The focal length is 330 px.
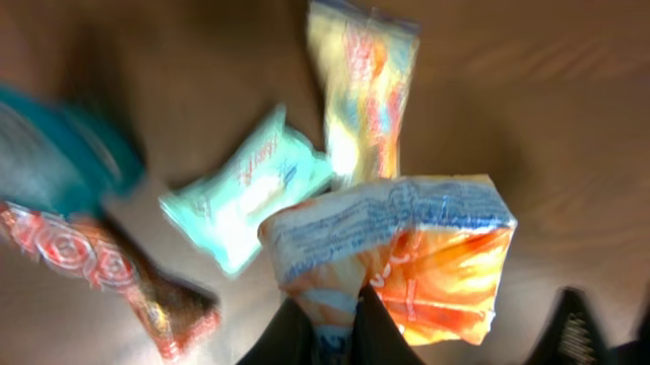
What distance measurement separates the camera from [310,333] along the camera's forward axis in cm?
7.5

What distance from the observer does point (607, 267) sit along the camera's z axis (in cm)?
50.1

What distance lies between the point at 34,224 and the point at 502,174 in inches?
17.85

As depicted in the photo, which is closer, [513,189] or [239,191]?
[239,191]

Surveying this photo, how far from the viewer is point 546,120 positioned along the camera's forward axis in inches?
16.78

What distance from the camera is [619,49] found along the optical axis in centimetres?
47.2

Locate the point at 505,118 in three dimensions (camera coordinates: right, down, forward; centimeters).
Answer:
(21.6, -7.9, 39.8)

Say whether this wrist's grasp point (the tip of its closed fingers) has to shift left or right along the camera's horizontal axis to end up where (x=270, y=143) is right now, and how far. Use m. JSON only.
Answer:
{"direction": "left", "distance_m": 0.044}

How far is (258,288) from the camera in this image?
30.1 centimetres

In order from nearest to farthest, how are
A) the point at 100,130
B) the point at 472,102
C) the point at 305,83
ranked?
the point at 100,130 < the point at 305,83 < the point at 472,102

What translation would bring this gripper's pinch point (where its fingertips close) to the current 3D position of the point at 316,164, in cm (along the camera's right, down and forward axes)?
(-0.9, -5.0, 19.2)

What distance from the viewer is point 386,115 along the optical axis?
249 mm

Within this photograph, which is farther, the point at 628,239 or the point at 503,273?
the point at 628,239

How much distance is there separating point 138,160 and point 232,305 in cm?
14.6

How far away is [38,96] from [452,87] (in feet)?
1.219

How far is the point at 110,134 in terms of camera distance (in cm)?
24.4

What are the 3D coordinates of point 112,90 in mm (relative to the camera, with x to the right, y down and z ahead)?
(-163, -70, 247)

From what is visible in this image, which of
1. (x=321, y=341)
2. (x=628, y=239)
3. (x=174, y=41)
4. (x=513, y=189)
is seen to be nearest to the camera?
(x=321, y=341)

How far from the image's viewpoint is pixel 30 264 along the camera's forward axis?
0.776 feet

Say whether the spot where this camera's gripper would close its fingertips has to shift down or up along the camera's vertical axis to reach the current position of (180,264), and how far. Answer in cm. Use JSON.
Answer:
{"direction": "down", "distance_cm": 3.4}

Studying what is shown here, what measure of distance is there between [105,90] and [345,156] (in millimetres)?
192

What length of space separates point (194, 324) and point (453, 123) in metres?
0.326

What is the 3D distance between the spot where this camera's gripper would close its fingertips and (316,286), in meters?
0.027

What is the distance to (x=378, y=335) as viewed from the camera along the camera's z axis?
0.062 m

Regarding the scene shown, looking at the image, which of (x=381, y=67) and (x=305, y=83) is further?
(x=305, y=83)

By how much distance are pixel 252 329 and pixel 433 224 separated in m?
0.274

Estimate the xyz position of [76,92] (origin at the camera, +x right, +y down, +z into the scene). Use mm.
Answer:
(-184, -66, 239)
